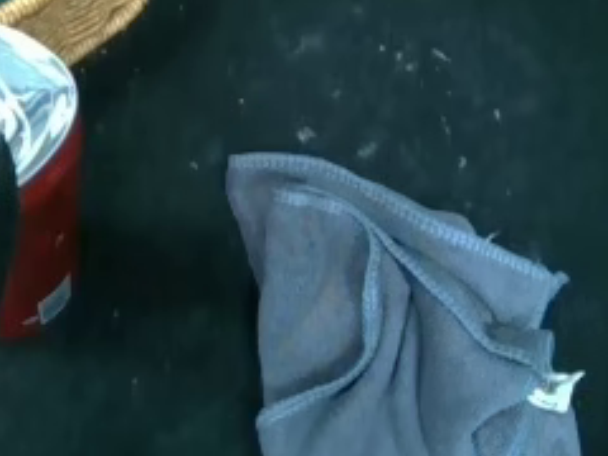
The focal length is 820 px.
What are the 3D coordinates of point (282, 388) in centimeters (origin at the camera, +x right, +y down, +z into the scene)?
(-0.9, 6.2, 32.0)

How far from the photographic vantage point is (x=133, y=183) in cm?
35.2

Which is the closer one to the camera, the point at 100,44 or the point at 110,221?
the point at 110,221

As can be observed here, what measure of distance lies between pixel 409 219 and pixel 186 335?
10.3cm

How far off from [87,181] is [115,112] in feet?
0.12

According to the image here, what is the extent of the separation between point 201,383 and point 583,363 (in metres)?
0.17

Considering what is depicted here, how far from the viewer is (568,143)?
0.41 metres

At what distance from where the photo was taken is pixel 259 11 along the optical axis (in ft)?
1.30

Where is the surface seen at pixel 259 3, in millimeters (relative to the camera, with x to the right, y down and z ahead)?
(-22, -110, 397)

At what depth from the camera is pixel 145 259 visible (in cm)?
34.3

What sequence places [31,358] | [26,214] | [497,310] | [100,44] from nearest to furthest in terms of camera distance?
[26,214] < [31,358] < [497,310] < [100,44]

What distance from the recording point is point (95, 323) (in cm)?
33.0

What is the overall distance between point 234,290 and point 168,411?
5.7cm

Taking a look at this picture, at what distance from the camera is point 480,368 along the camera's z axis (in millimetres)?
316

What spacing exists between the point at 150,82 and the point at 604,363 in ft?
0.79

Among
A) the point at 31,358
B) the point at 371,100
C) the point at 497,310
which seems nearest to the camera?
the point at 31,358

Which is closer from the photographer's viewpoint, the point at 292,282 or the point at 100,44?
the point at 292,282

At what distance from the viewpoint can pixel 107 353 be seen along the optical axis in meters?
0.33

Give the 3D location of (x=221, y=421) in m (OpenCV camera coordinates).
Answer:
(-0.034, 0.077, 0.331)

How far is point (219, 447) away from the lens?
1.074ft

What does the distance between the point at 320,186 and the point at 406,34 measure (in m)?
0.11

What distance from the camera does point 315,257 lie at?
0.33 metres
